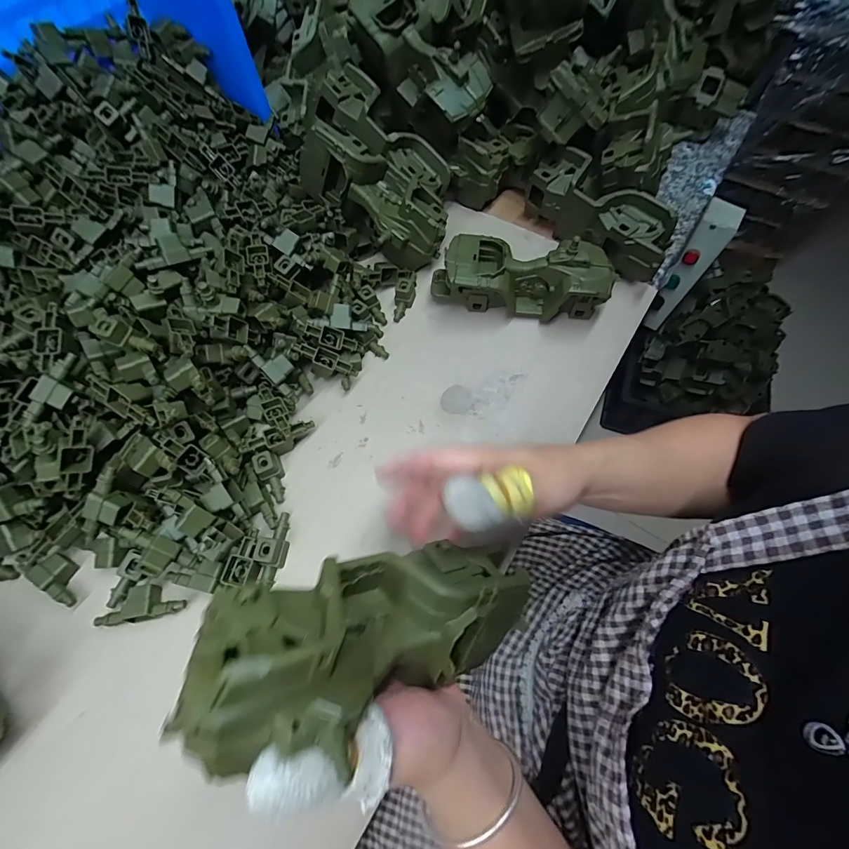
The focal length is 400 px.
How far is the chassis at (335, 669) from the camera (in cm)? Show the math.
Opposite edges: (211, 777), (470, 549)
Actual size ≈ 16.9 cm
Size in the image = √((470 - 211)² + (777 - 549)²) = 345 px
Depth = focal length × actual size / size in the image = 400 × 16.9 / 345 = 19.6 cm
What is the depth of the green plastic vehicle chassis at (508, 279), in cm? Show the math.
Opposite edges: (432, 277), (614, 283)
Actual size ≈ 19.9 cm
Size in the image = √((614 - 432)² + (283 - 277)²) = 182 px
Depth = focal length × actual size / size in the image = 400 × 19.9 / 182 = 43.7 cm
